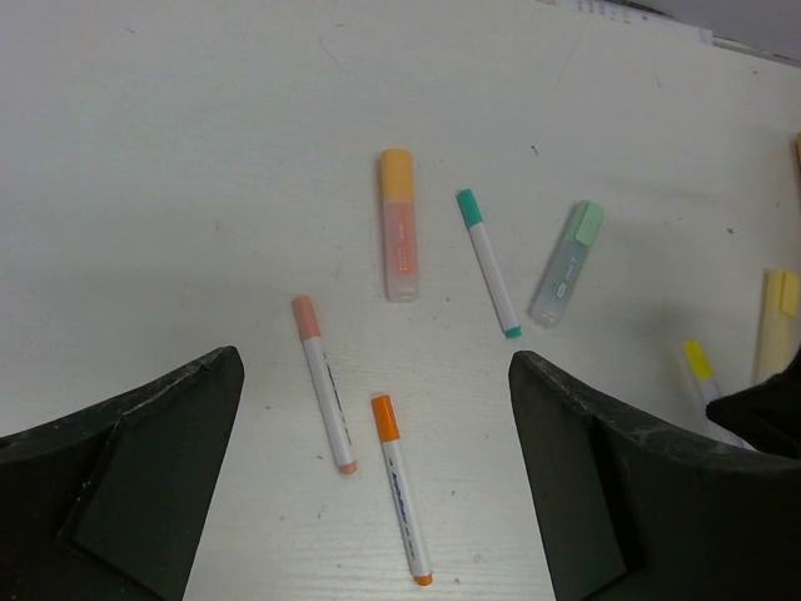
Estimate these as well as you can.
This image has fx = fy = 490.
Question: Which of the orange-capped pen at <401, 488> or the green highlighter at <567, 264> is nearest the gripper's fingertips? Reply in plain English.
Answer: That would be the orange-capped pen.

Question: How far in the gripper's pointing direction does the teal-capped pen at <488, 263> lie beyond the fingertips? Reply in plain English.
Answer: The teal-capped pen at <488, 263>: 0.184 m.

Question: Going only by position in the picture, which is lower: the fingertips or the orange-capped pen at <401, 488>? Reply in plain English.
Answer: The orange-capped pen at <401, 488> is lower in the picture.

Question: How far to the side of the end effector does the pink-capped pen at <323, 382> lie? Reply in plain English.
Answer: It's 0.040 m left.

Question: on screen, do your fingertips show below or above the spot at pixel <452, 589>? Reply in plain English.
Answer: In the photo, the fingertips are above the spot at pixel <452, 589>.

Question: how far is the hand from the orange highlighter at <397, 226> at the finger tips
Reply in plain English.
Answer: The orange highlighter at <397, 226> is 0.226 m away.

